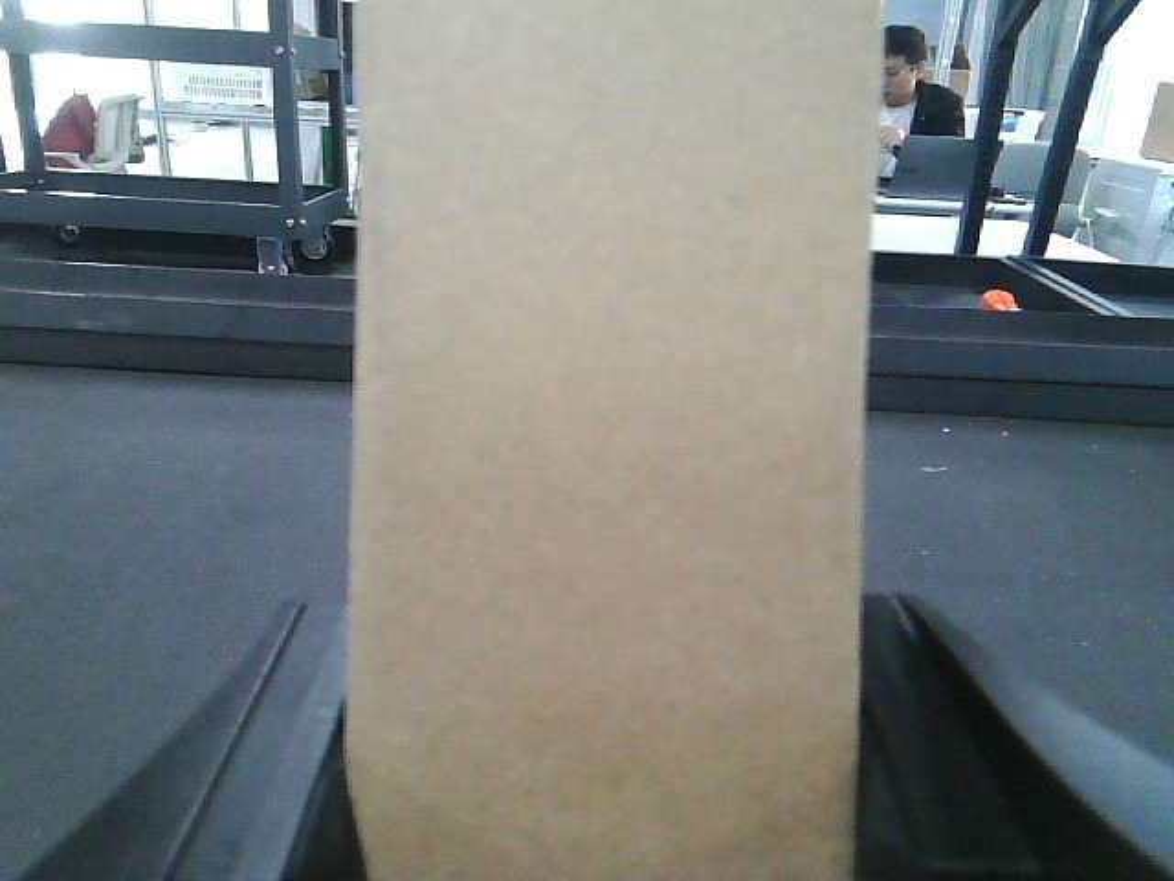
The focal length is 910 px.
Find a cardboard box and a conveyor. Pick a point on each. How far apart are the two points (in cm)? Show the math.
Cardboard box: pixel (606, 368), depth ≈ 8.8 cm
Conveyor: pixel (149, 533), depth ≈ 65.4 cm
Offset across the image ≈ 32.7 cm
Depth offset = 65.4 - 8.8 = 56.6 cm
Straight-line distance = sqrt(offset across the image^2 + depth offset^2) = sqrt(32.7^2 + 56.6^2) = 65.4 cm
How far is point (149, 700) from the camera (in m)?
0.494
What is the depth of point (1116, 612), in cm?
60.0
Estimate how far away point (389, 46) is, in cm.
8.8
